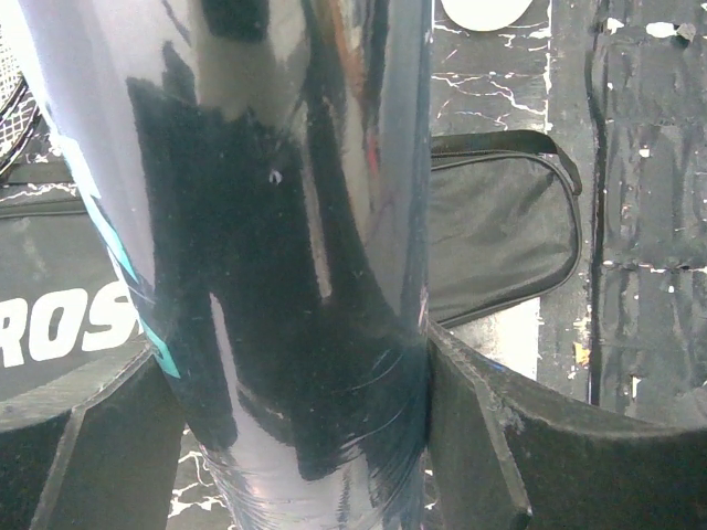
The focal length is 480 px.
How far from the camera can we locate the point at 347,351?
0.299ft

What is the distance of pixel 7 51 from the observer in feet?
1.339

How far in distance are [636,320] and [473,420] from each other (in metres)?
0.259

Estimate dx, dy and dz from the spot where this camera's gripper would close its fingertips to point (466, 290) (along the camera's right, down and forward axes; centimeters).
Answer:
(8.6, -0.3, 16.1)

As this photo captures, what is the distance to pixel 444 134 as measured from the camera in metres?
0.346

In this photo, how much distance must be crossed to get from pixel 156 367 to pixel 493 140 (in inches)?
11.10

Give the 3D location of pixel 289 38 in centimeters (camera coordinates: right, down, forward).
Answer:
(-0.8, -3.0, 6.2)

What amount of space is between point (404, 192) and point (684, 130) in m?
0.326

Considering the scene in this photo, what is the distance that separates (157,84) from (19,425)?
0.164 feet

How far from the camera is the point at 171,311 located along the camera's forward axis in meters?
0.084

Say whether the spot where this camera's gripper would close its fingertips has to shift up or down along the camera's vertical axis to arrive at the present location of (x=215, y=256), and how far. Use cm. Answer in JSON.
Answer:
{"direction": "up", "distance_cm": 2.0}

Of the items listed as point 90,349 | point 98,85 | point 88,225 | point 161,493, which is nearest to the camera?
point 98,85

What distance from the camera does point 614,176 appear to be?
33.0cm

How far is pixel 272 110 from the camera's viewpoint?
6.6 centimetres

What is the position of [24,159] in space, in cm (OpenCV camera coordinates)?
(-28.2, -9.1, 38.6)

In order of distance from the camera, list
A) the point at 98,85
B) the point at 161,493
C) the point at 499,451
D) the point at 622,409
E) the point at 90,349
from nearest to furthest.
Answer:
1. the point at 98,85
2. the point at 499,451
3. the point at 161,493
4. the point at 622,409
5. the point at 90,349

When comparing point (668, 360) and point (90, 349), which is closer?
point (668, 360)

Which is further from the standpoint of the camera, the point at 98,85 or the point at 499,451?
the point at 499,451

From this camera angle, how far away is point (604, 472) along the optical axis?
0.187 ft

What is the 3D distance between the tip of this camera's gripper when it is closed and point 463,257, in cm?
18.7

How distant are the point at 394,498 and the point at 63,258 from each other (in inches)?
12.78

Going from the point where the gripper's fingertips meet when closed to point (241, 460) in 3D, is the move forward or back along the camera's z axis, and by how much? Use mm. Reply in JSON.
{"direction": "back", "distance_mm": 44}

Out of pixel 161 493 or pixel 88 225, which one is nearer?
pixel 161 493

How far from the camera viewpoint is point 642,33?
34.7 cm

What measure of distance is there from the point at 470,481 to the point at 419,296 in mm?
40

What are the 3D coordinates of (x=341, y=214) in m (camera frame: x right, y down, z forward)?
(-0.002, -0.008, 0.077)

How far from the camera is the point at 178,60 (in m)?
0.060
